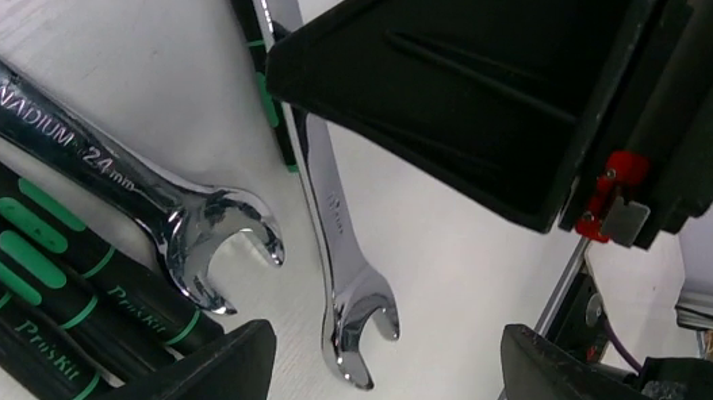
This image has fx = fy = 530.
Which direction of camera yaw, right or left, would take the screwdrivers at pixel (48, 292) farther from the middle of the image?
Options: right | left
right

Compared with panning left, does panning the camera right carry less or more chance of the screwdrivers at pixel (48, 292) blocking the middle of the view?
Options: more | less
less

